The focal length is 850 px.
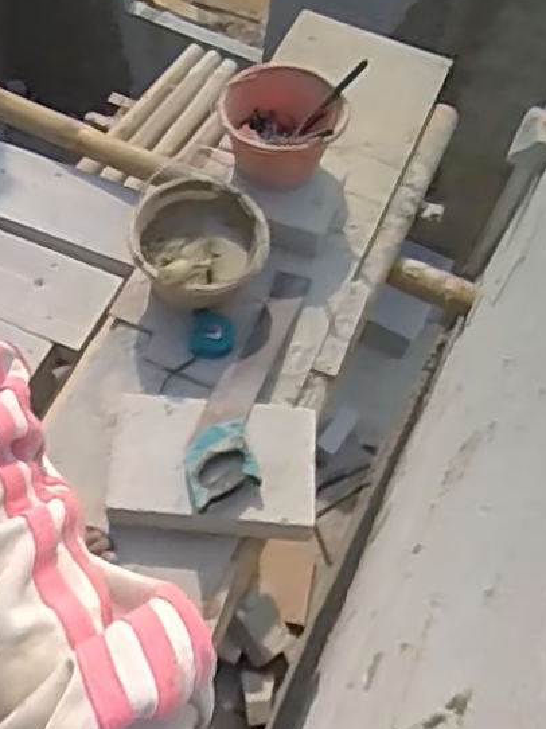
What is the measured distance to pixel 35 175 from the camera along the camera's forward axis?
75.92 inches

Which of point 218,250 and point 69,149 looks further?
point 69,149

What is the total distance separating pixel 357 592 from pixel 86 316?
31.25 inches

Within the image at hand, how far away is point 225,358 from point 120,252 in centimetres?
49.2

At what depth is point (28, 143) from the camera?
2.00m

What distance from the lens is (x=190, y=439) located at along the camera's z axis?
1413mm

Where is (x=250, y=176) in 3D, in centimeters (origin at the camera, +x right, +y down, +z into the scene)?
(-4.6, -39.2, 174.7)

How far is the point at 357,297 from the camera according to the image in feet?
5.54

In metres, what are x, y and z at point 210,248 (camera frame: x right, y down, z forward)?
(-0.117, -0.218, 1.576)

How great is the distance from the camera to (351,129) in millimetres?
1951

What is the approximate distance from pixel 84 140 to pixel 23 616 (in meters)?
1.84

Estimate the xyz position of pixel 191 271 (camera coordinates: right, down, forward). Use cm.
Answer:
(-15.1, -17.4, 155.7)

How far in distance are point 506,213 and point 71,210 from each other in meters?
0.95

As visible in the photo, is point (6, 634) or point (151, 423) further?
point (151, 423)

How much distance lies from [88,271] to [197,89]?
831 millimetres

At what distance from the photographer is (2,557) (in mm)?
331

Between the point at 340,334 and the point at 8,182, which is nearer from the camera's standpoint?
the point at 340,334

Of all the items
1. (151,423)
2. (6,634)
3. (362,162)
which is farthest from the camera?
(362,162)

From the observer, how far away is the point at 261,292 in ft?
5.33

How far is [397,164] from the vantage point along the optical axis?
1868 millimetres

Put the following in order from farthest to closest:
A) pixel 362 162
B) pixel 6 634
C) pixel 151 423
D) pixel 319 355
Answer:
pixel 362 162
pixel 319 355
pixel 151 423
pixel 6 634

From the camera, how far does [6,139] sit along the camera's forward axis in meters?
1.99

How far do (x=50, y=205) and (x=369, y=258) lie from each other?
0.74 m
